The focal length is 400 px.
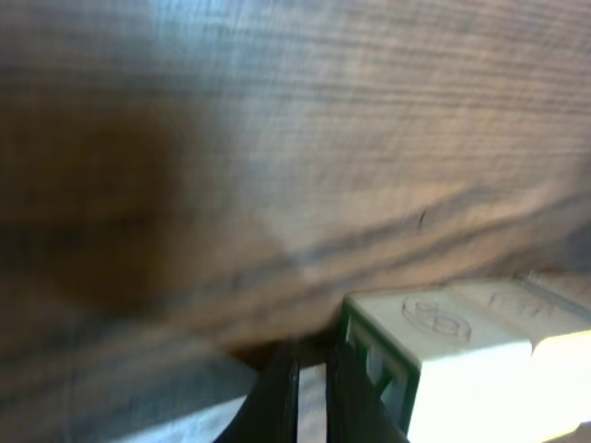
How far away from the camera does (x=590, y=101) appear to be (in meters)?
0.11

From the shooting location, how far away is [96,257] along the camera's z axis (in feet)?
0.24

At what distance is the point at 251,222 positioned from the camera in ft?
0.27

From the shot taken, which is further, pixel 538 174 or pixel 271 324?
pixel 538 174

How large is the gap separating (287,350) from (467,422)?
4.0cm

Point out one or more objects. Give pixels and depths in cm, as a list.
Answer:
- blocks (501, 357): 8.1 cm

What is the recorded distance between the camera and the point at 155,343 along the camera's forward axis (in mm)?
83

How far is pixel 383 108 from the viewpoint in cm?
8.7

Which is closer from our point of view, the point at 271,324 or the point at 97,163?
the point at 97,163

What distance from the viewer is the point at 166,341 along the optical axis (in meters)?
0.08

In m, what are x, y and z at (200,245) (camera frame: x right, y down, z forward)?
(-0.019, 0.005, 0.080)

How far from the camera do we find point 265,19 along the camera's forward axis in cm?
7.3

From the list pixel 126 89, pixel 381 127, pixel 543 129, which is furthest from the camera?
pixel 543 129

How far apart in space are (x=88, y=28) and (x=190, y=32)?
16 millimetres

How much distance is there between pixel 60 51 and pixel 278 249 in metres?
0.05

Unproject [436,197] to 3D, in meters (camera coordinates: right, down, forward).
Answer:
(0.036, -0.006, 0.101)

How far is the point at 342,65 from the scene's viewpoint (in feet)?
0.27

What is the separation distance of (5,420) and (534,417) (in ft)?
0.37
